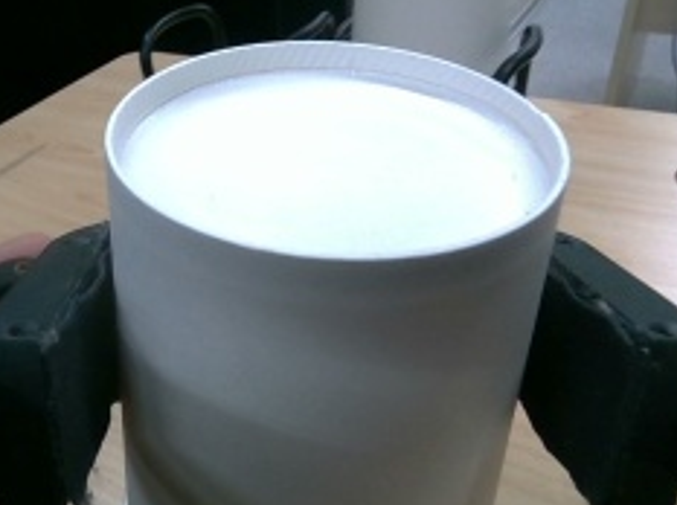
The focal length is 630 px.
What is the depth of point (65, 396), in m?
0.07
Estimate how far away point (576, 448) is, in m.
0.08
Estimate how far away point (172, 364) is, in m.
0.07
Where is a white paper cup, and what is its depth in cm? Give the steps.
Position in the image: (341, 175)
Endpoints: (120, 311), (536, 311)
Apparent span = 536 - 120 = 416 px
Physical span ~ 4.9 cm
Depth = focal length * physical span / apparent span = 630 * 4.9 / 416 = 7.4 cm
